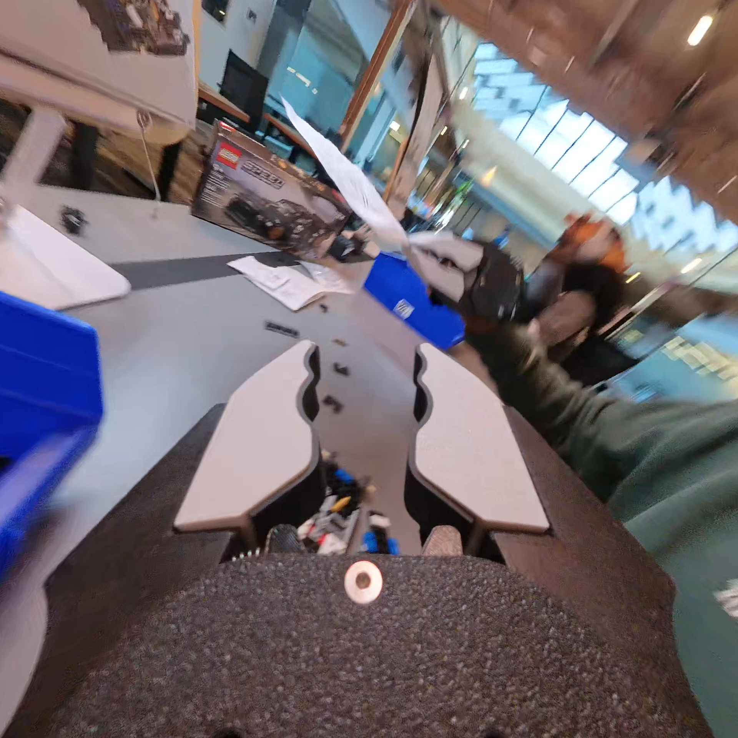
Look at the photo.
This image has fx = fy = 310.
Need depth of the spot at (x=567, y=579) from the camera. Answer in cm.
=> 5.3 cm.
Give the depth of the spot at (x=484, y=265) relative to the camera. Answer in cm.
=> 36.4 cm.
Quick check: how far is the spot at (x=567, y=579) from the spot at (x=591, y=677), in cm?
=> 1.5 cm.
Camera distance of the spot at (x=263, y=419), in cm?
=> 8.5 cm.
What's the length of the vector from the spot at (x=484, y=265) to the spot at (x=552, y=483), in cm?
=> 34.3 cm.
